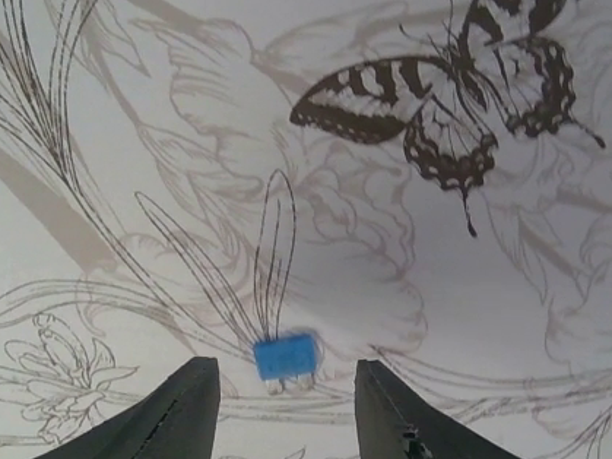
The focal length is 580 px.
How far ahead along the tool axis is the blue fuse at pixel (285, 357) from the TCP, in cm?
2.2 centimeters
